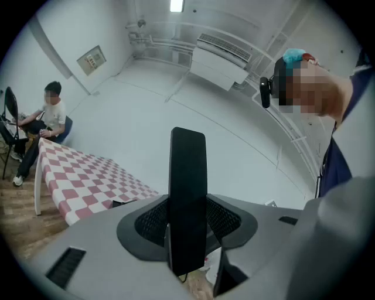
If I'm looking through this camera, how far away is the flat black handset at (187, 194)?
approximately 10.2 cm
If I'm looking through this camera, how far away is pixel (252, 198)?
approximately 116.7 cm
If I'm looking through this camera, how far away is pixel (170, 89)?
approximately 148.0 cm
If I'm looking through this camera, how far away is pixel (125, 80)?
approximately 146.1 cm
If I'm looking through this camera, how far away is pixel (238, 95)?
approximately 165.6 cm
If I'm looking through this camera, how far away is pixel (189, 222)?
approximately 9.1 cm
